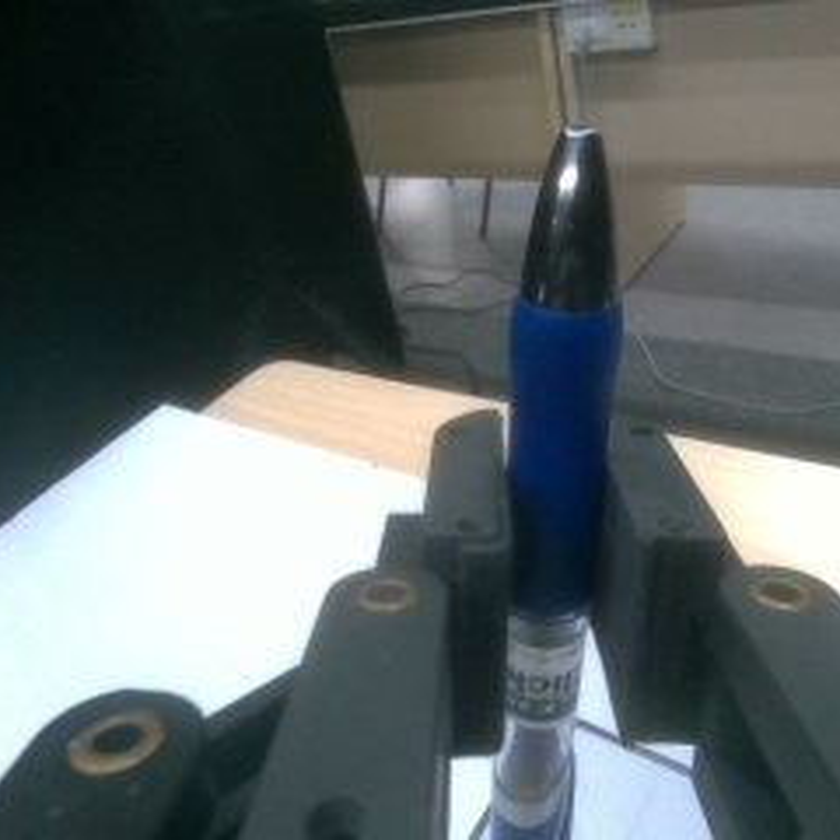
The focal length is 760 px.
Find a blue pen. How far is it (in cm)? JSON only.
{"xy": [565, 309], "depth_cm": 8.0}
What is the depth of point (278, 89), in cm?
121.6
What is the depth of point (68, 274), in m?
1.04
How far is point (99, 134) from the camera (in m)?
1.07
